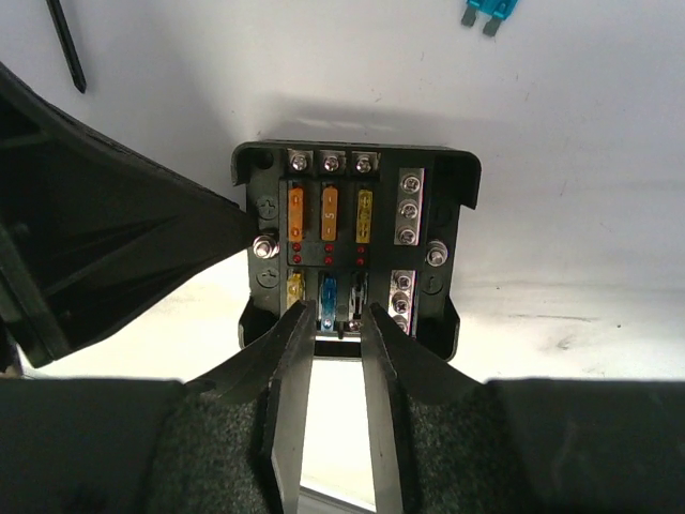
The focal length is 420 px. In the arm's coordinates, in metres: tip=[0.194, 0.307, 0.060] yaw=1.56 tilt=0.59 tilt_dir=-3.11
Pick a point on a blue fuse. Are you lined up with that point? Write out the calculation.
Blue fuse: pixel (329, 286)
Where the gripper would land: (333, 286)
Gap right in the picture ≈ -0.002 m
Gap up in the picture ≈ 0.000 m
Picture right, in the arm's axes = (cos(yaw), sin(yaw)) = (cos(1.56), sin(1.56)) = (0.011, 1.000)
Picture up, in the arm's axes = (-sin(yaw), cos(yaw)) = (-1.000, 0.011)
Move = gap right * picture right + gap up * picture up = -0.002 * (0.011, 1.000) + 0.000 * (-1.000, 0.011) = (0.000, -0.002) m
New position = tip + move = (0.194, 0.307) + (0.000, -0.002) = (0.194, 0.305) m
Length of the move = sqrt(0.000^2 + (-0.002)^2) = 0.002 m
Lined up (within 0.02 m)? 0.002 < 0.02, so yes
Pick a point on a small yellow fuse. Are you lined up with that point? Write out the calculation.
Small yellow fuse: pixel (365, 200)
Where the gripper would land: (333, 286)
Gap right in the picture ≈ 0.013 m
Gap up in the picture ≈ 0.036 m
Picture right, in the arm's axes = (cos(yaw), sin(yaw)) = (cos(1.56), sin(1.56)) = (0.011, 1.000)
Picture up, in the arm's axes = (-sin(yaw), cos(yaw)) = (-1.000, 0.011)
Move = gap right * picture right + gap up * picture up = 0.013 * (0.011, 1.000) + 0.036 * (-1.000, 0.011) = (-0.036, 0.013) m
New position = tip + move = (0.194, 0.307) + (-0.036, 0.013) = (0.158, 0.320) m
Length of the move = sqrt((-0.036)^2 + 0.013^2) = 0.038 m
Lined up (within 0.02 m)? 0.038 >= 0.02, so no
